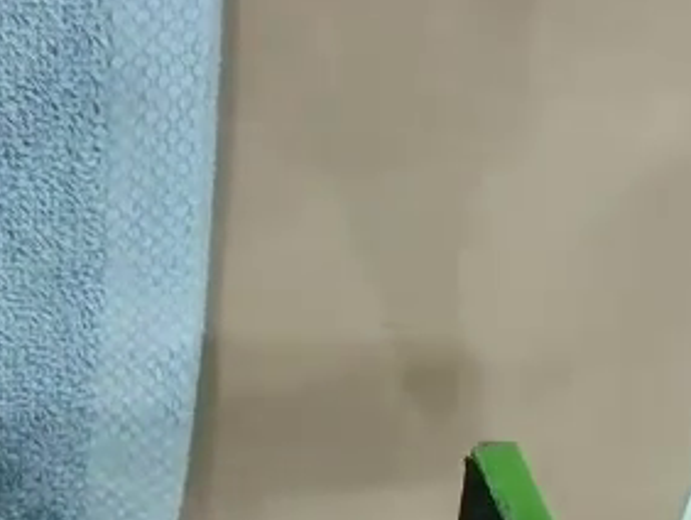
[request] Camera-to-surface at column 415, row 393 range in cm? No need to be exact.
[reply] 16 cm
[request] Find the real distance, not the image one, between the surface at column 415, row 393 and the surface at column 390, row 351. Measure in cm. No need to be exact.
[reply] 1 cm
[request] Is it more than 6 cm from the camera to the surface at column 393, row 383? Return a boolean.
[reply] true
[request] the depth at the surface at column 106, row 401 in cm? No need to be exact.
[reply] 15 cm
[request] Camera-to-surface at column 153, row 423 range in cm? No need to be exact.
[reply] 15 cm
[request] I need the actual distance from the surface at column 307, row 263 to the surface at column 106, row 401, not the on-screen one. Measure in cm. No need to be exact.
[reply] 4 cm
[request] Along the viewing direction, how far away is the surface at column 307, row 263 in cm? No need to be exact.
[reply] 15 cm
